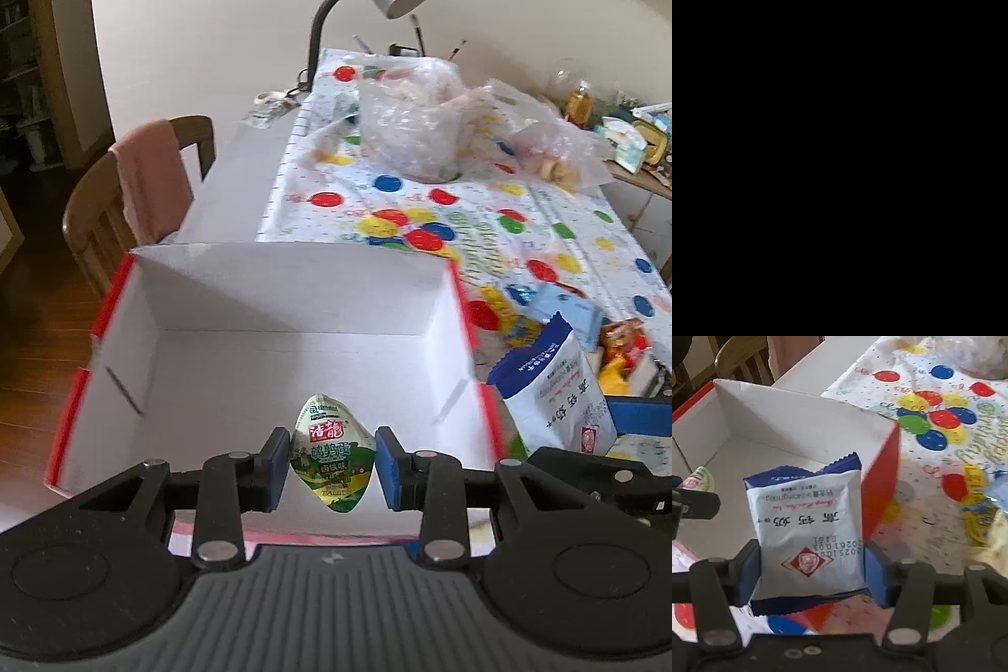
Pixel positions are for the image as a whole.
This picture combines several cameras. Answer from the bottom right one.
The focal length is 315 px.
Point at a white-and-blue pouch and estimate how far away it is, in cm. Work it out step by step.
Pixel: (808, 520)
Edge pixels: (802, 468), (810, 607)
Apparent size = √((810 - 802)² + (607 - 468)²) = 139 px
Physical size ≈ 6.5 cm
Depth = focal length × physical size / apparent size = 315 × 6.5 / 139 = 14.7 cm
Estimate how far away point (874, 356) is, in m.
0.58
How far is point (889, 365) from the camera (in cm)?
56.8
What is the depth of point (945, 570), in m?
0.30
